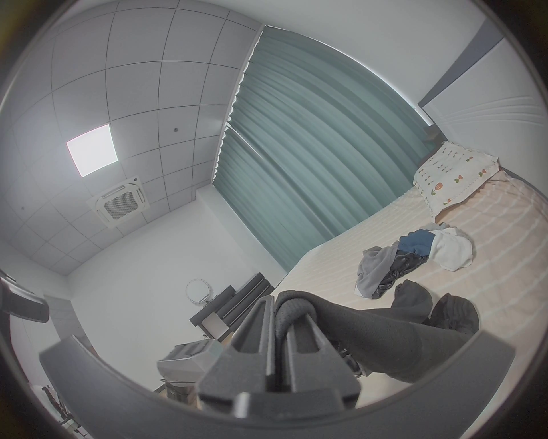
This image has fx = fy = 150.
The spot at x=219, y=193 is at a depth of 3.49 m.
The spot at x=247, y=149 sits 2.27 m from the camera.
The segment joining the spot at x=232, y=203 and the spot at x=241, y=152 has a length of 1.29 m.
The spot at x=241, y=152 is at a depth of 2.41 m.
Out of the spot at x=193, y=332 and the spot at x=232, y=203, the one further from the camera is the spot at x=232, y=203.
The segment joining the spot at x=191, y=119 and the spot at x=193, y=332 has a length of 3.70 m.
